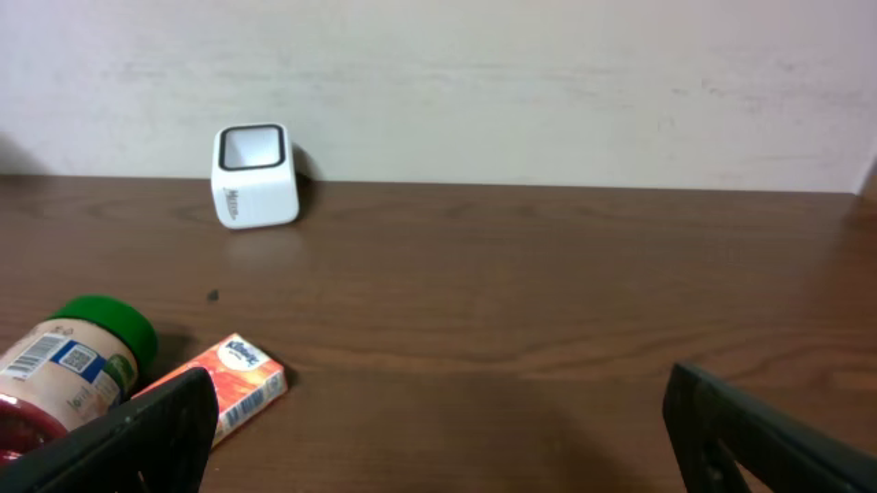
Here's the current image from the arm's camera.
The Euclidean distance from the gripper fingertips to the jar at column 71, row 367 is 24.8 cm.
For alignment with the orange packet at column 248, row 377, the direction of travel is left.
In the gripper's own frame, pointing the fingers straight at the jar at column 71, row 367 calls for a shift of 19.9 cm left and 9.0 cm down.
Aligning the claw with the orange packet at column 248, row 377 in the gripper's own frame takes 11.7 cm left and 12.0 cm down.
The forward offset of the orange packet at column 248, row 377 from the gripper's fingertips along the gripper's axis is 14.5 cm.
